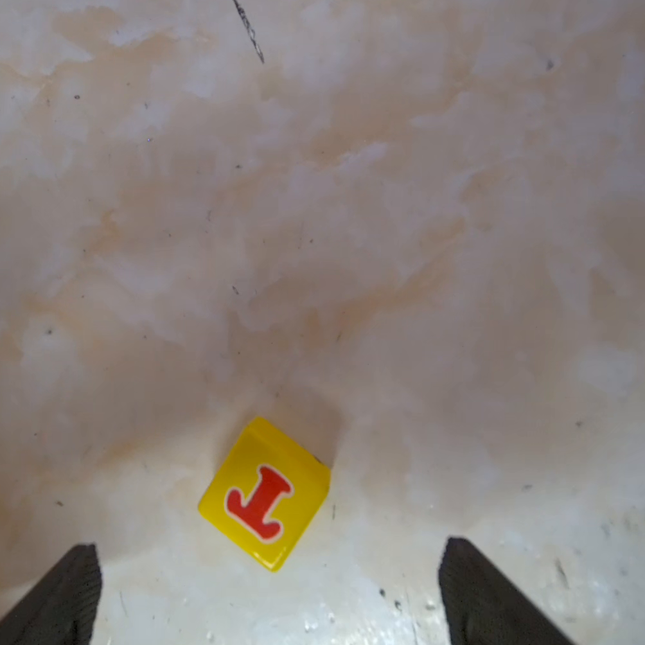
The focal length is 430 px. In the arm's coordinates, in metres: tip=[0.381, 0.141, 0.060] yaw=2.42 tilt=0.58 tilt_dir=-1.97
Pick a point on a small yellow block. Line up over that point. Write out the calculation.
Small yellow block: pixel (268, 489)
Where the gripper would land: (281, 524)
Error right in the image ≈ -0.004 m
Error up in the image ≈ 0.010 m
Image right, in the arm's axes = (cos(yaw), sin(yaw)) = (cos(2.42), sin(2.42)) = (-0.751, 0.661)
Image up, in the arm's axes = (-sin(yaw), cos(yaw)) = (-0.661, -0.751)
Move = error right × image right + error up × image up = -0.004 × (-0.751, 0.661) + 0.010 × (-0.661, -0.751) = (-0.004, -0.010) m
New position = tip + move = (0.381, 0.141) + (-0.004, -0.010) = (0.377, 0.131) m
Length of the move = √((-0.004)² + (-0.010)²) = 0.011 m
Lined up to begin with (within 0.02 m)? 0.011 < 0.02, so yes
